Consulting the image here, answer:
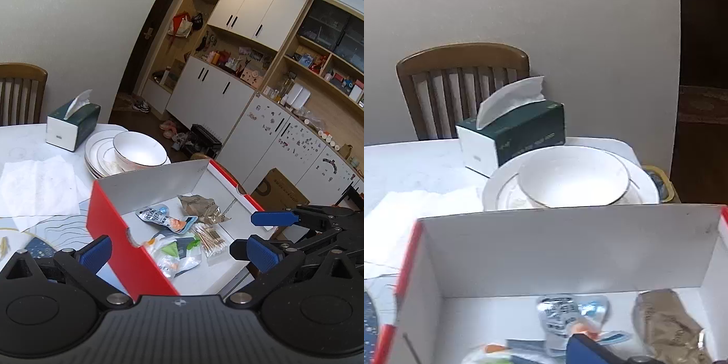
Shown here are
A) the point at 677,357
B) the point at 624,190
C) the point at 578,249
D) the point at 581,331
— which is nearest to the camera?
the point at 677,357

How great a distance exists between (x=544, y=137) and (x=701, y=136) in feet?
6.429

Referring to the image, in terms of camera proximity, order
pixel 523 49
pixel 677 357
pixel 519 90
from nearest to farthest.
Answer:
1. pixel 677 357
2. pixel 519 90
3. pixel 523 49

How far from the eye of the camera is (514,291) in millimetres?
375

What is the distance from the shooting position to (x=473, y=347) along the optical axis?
13.05 inches

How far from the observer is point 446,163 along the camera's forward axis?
61.2 centimetres

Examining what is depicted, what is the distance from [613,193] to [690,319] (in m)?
0.153

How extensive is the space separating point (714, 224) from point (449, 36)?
108.6cm

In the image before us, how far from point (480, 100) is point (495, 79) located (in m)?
0.094

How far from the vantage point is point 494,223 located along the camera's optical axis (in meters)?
0.330

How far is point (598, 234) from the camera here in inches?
13.43

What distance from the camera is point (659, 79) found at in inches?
49.42

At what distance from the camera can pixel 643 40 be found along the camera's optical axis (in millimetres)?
1186

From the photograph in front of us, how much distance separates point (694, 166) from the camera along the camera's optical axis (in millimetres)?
2001

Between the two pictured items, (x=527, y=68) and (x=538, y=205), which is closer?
(x=538, y=205)

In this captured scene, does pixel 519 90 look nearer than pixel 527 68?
Yes

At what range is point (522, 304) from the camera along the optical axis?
0.372 metres

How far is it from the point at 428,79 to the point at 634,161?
0.899m

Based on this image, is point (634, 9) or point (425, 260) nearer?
point (425, 260)

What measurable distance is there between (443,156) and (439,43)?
2.367 feet

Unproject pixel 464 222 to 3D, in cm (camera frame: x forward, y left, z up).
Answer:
(32.8, 7.0, -3.5)

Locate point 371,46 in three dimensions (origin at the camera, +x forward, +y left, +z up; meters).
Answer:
(1.179, 0.565, 0.489)

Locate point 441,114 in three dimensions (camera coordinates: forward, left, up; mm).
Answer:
(1322, 358, 245)
